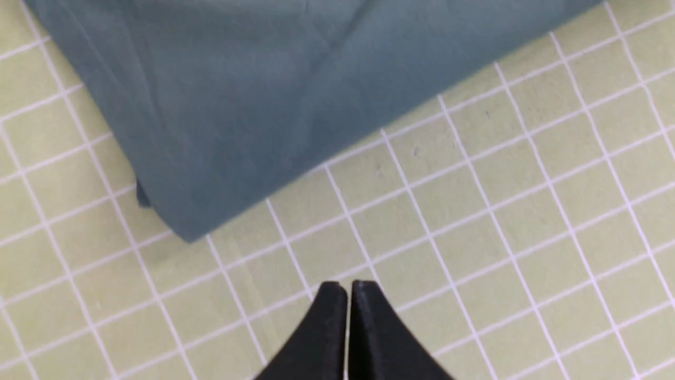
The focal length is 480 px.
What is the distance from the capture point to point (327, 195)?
0.336 metres

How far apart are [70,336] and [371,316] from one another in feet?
0.988

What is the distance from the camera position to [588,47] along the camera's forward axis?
35.2 cm

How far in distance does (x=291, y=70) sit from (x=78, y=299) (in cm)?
21.2

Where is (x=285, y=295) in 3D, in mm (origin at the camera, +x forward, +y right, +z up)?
(331, -38, -69)

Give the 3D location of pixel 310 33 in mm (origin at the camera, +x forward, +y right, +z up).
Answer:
(337, -21, 115)

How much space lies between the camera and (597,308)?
0.343 meters

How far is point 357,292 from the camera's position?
4.28 inches

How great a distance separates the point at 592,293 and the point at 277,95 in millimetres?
265

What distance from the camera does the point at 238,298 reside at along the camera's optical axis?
329 mm

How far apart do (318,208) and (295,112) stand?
0.229 feet

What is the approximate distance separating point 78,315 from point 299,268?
15.0cm

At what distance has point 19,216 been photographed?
321 mm

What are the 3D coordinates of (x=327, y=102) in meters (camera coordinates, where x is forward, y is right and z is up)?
(0.335, -0.009, 0.066)

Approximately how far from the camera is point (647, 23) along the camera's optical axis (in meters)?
0.356

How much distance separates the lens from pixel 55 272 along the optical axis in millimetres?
321

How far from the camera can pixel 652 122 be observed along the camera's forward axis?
1.157ft

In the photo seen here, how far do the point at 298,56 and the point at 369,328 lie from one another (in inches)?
10.91
